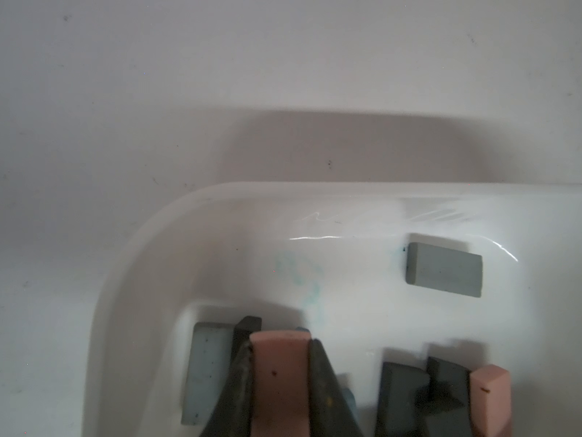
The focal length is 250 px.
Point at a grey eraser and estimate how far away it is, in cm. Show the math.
Location: (443, 274)
Endpoints: (405, 261), (482, 276)
Apparent size = √((482 − 405)² + (276 − 261)²) = 78 px
True size ≈ 5.0 cm
Distance = focal length × true size / apparent size = 250 × 5.0 / 78 = 16.0 cm
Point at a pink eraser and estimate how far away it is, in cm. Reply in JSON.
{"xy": [280, 381], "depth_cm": 8.1}
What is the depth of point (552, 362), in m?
0.16
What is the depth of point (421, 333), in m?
0.15
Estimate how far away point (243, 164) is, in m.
0.15
